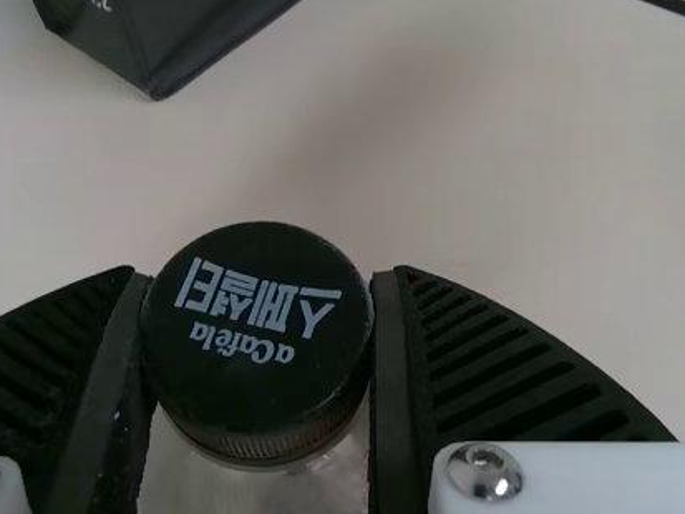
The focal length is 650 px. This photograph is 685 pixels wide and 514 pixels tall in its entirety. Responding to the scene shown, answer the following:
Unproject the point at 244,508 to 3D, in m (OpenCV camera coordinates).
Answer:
(-0.018, 0.045, 0.118)

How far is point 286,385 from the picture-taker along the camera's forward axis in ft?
0.340

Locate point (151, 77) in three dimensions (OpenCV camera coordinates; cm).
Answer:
(-12.5, -11.8, 41.4)

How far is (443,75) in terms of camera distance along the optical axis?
423 millimetres

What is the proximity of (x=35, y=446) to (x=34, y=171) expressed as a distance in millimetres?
358

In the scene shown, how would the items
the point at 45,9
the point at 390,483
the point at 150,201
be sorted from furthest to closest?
the point at 45,9 → the point at 150,201 → the point at 390,483

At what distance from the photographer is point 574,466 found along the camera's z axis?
71mm

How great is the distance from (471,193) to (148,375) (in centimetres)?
29.0

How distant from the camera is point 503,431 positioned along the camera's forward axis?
0.087 metres

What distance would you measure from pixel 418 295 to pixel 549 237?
10.04 inches

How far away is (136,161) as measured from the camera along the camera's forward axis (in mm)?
394

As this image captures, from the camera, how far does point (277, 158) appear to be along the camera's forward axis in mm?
390

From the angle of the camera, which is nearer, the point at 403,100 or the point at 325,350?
the point at 325,350

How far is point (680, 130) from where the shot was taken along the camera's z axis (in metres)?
0.390

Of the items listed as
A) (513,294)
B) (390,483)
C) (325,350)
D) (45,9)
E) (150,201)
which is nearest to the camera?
(390,483)

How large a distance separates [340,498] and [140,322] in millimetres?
48

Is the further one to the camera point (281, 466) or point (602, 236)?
point (602, 236)

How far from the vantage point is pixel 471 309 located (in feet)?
0.365

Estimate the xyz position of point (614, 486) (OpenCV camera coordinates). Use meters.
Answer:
(0.028, 0.024, 0.069)

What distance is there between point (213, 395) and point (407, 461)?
36mm

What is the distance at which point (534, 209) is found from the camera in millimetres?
363

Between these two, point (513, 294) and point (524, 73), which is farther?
point (524, 73)

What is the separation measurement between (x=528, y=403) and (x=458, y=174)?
301 mm
